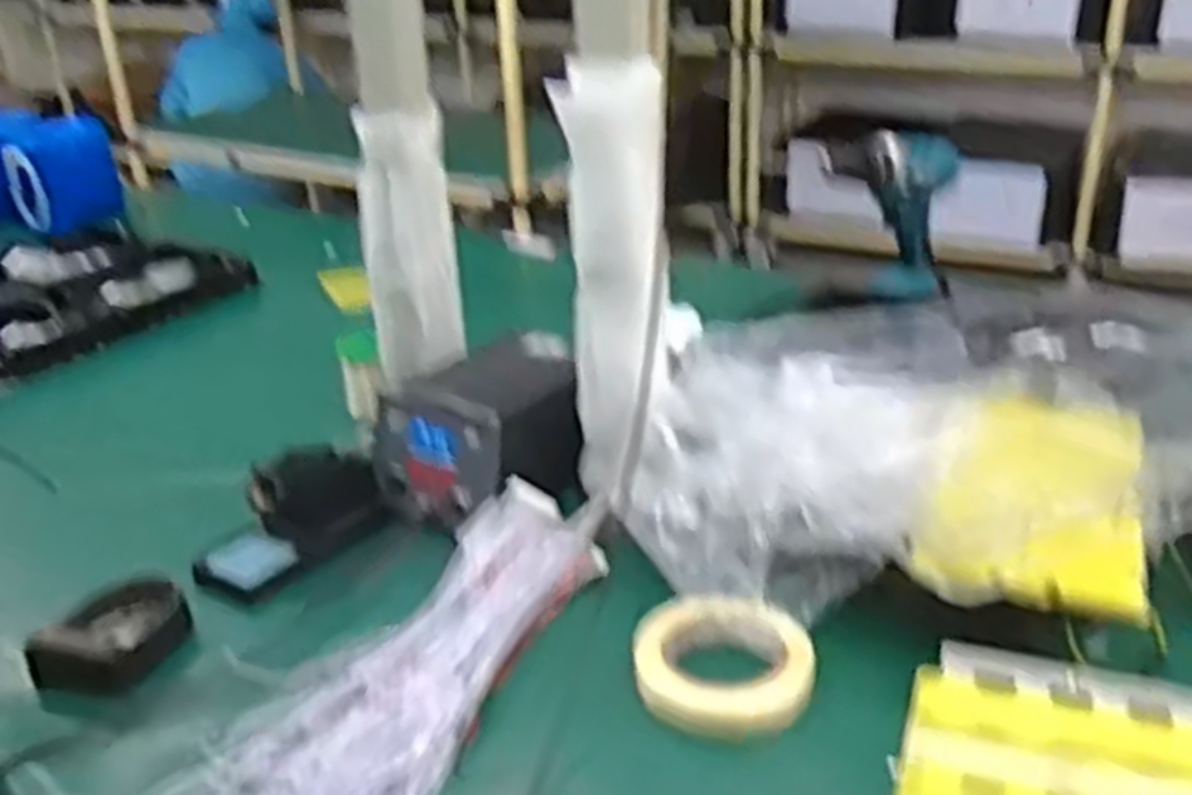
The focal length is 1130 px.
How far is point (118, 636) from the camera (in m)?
0.786
